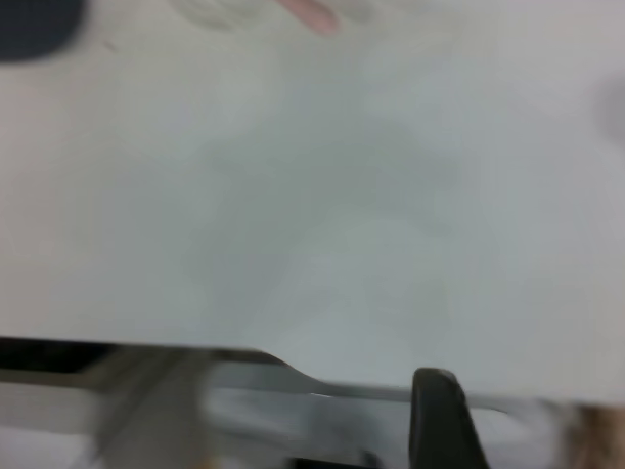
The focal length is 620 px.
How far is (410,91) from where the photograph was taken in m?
0.358

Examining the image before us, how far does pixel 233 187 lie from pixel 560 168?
0.210 m

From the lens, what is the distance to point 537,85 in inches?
12.96

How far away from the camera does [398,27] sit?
34.6 centimetres

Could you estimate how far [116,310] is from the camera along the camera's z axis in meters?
0.528

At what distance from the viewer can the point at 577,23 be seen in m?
0.310

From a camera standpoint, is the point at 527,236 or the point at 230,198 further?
the point at 230,198

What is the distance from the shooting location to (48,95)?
1.544 ft

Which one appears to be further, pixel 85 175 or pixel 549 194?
pixel 85 175

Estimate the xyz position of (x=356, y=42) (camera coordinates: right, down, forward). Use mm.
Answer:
(25, -110, 359)

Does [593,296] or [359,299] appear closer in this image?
[593,296]

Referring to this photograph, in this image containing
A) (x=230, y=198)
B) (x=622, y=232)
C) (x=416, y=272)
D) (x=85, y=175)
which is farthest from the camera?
(x=85, y=175)

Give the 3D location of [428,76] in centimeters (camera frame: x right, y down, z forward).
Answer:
(6.4, -8.8, 35.0)

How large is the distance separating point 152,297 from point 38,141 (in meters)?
0.152

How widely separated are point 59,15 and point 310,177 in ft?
0.631

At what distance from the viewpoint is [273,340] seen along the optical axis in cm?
47.1

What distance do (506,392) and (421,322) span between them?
0.232ft

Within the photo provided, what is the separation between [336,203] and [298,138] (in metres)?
0.048

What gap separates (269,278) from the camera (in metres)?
0.451

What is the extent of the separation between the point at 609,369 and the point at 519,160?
0.459ft

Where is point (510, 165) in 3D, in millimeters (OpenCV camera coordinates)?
(111, -39, 352)

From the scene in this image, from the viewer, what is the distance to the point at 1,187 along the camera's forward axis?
1.740 feet

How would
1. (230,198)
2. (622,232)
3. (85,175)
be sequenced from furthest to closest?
1. (85,175)
2. (230,198)
3. (622,232)
